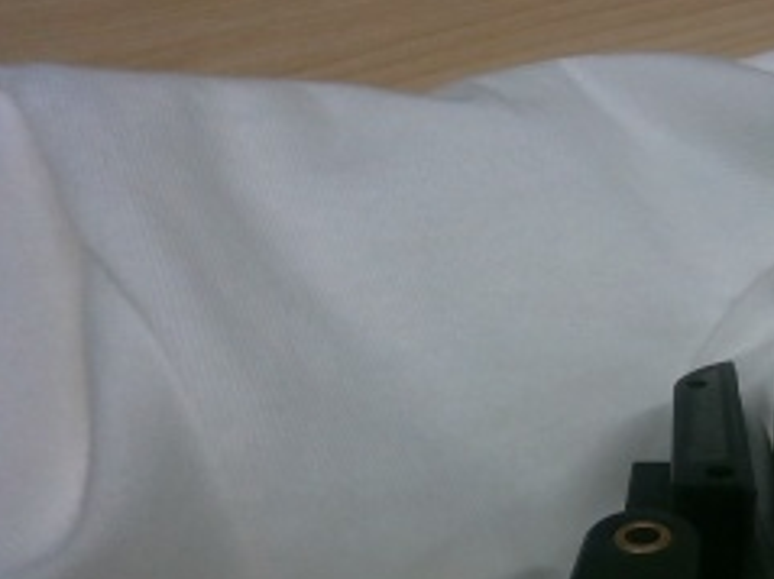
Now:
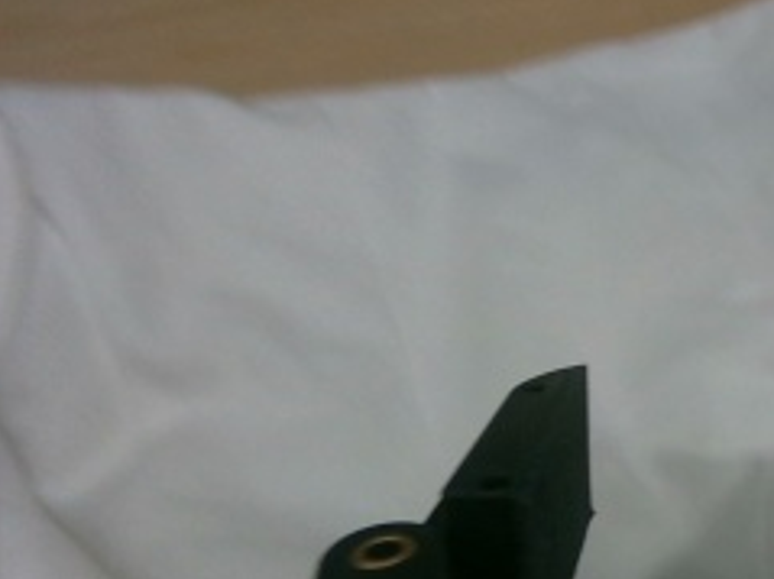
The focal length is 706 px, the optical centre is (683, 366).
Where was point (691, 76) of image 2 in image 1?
out of view
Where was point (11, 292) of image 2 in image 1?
out of view
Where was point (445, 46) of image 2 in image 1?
out of view
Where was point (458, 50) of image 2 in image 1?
out of view
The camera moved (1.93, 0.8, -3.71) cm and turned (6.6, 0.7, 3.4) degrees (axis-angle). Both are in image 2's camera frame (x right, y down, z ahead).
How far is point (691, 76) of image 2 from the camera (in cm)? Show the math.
In image 1: out of view, so can't triangulate
Depth by eye ≈ 26.1 cm
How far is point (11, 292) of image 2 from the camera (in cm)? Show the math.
In image 1: out of view, so can't triangulate
Depth by eye ≈ 17.8 cm
